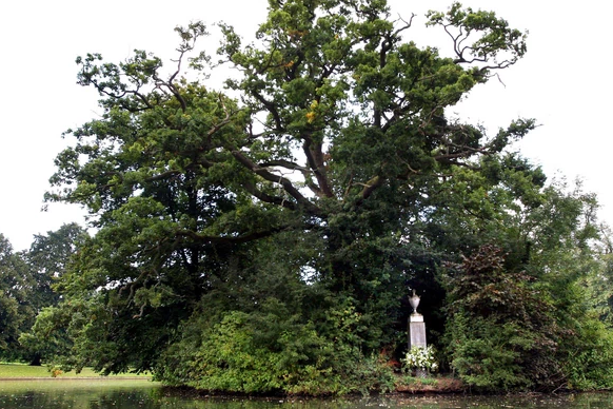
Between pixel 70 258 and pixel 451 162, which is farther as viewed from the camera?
pixel 70 258

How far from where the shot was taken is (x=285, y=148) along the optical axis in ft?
73.7

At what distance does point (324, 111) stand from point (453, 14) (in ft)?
17.1

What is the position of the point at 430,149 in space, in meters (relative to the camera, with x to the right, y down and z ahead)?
(4.24, -1.90, 18.76)

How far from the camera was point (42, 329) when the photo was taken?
20563 mm

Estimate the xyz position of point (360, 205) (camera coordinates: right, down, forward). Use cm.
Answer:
(185, 1, 1875)

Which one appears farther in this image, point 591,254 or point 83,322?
point 591,254

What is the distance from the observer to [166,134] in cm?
1764

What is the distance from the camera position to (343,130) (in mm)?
18047

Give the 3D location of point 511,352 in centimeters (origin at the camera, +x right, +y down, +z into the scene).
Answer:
(542, 391, 1441)

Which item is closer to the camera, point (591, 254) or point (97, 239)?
point (97, 239)

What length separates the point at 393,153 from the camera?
672 inches

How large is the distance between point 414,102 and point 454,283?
18.2ft

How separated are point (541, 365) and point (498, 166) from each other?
574 centimetres

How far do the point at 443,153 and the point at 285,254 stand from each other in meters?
6.53

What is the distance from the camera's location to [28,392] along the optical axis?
63.5 ft

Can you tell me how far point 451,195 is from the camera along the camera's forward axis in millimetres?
19392

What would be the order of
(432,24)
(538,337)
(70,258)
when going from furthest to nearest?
(70,258), (432,24), (538,337)

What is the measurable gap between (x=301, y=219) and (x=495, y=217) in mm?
7092

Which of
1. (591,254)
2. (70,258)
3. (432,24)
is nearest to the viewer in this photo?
(432,24)

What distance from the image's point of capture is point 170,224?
62.1ft

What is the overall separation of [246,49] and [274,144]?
393cm

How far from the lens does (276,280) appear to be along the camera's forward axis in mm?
16747
